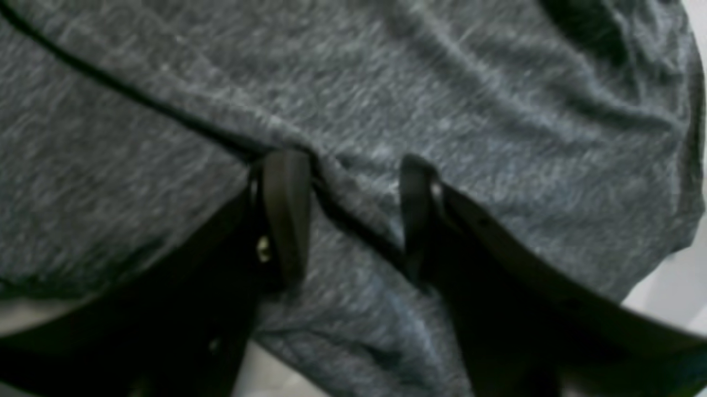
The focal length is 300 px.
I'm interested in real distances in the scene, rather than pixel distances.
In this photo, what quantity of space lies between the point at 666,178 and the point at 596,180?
60 mm

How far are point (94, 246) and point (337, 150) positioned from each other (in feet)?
0.278

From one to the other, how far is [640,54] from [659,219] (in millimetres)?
103

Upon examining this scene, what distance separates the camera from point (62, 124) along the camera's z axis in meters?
0.085

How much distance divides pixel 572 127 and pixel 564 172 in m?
0.025

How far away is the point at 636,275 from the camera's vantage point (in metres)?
0.186

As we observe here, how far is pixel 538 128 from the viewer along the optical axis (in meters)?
0.152

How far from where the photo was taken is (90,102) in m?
0.087

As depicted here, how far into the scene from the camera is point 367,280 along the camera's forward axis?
0.108m

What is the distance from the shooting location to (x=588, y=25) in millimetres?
151

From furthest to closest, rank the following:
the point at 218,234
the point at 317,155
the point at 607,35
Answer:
the point at 607,35 > the point at 317,155 > the point at 218,234

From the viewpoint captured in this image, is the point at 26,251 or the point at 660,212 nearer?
the point at 26,251

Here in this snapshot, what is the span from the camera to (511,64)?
0.144 meters

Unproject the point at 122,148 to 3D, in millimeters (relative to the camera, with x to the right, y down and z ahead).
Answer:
(-70, -15, 90)

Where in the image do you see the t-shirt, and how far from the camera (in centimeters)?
[386, 82], 12.7 centimeters

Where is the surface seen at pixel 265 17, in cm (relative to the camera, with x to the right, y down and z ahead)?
(-3.2, -6.5, 10.9)

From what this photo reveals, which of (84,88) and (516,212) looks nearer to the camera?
(84,88)

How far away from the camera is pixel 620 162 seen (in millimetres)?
173
